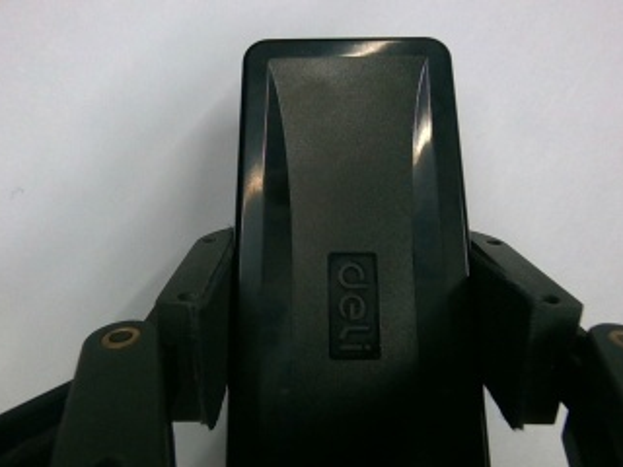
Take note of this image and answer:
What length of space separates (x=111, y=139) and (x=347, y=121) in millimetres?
84

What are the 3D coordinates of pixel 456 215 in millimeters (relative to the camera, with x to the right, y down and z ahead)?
(28, -4, 82)

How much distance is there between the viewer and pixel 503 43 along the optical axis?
142mm

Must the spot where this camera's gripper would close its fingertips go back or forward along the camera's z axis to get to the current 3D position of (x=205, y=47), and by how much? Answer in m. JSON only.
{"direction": "forward", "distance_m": 0.027}

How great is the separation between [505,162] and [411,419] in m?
0.090

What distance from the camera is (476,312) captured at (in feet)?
0.257

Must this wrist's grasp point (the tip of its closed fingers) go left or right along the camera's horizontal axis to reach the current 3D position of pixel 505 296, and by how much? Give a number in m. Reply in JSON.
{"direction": "right", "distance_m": 0.023}

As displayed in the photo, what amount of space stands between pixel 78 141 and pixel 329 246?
0.098 metres

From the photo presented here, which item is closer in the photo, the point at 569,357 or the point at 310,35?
the point at 569,357

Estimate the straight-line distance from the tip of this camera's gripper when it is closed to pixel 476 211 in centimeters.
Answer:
4.4

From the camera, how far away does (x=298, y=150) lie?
85mm

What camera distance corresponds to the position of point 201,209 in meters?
0.126

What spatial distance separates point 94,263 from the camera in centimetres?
12.1

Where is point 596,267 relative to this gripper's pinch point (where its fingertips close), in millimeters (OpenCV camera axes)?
(73, 2, 7)

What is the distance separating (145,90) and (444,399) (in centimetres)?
12.5

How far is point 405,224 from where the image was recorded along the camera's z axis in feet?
0.266

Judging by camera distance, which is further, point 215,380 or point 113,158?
point 113,158

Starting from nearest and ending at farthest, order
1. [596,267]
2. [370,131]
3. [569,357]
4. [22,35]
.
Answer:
[569,357]
[370,131]
[596,267]
[22,35]

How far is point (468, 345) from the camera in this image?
0.075 meters

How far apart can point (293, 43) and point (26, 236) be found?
3.77 inches

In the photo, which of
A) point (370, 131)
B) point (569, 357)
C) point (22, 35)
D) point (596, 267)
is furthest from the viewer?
point (22, 35)

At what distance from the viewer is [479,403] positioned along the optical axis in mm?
73

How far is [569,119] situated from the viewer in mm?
134

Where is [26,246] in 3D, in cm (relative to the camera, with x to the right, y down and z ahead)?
(-8.3, 0.4, 12.2)

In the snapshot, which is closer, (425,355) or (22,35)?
(425,355)

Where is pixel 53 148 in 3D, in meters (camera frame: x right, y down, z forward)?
(-0.081, -0.026, 0.131)

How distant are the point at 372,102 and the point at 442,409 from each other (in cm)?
6.0
